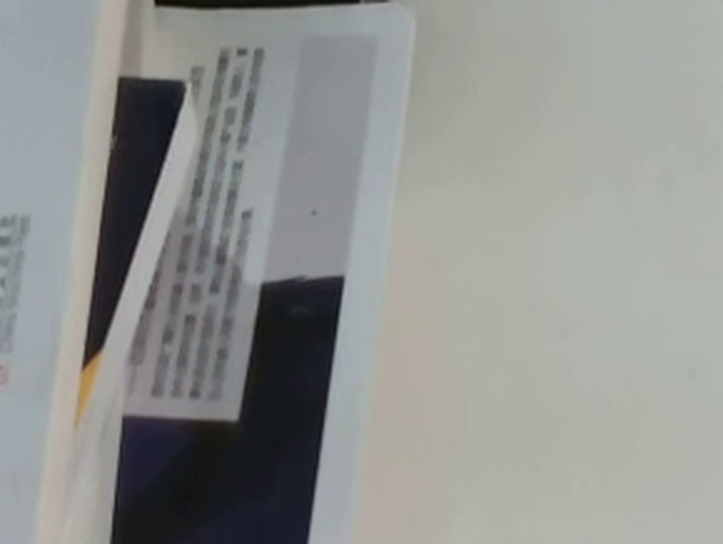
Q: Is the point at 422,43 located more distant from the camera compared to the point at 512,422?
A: yes
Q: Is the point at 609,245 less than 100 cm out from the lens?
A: yes
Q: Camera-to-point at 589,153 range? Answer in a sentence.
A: The depth of the point at 589,153 is 41.8 cm.
